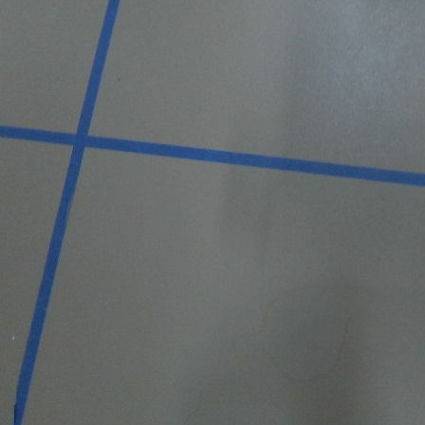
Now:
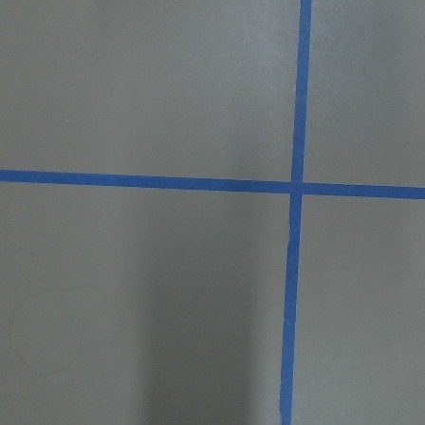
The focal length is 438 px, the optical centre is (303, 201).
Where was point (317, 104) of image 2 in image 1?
out of view
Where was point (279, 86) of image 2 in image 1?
out of view
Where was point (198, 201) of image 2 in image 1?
out of view
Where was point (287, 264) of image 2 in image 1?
out of view
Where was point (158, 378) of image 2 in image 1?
out of view
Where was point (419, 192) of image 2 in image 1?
out of view
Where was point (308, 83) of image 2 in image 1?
out of view
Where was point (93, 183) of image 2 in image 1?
[362, 177]
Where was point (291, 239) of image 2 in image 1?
out of view
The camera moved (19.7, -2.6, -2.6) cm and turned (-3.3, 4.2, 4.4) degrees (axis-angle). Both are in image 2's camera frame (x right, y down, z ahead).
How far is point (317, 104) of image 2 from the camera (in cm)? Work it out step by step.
Same point in image 1: out of view, so can't triangulate
Depth ~ 37.8 cm
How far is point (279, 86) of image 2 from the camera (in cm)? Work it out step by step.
Same point in image 1: out of view, so can't triangulate
Depth ~ 37.9 cm
